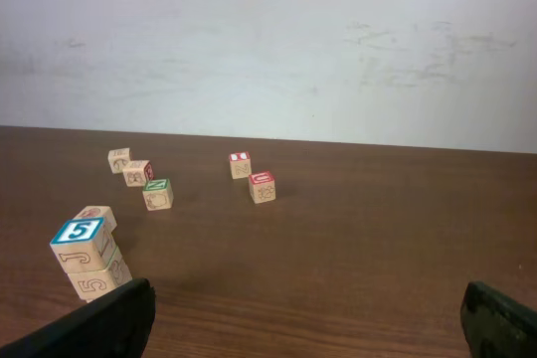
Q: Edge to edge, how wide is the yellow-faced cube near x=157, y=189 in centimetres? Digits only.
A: 3.6
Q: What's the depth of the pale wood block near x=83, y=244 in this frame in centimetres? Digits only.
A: 24.1
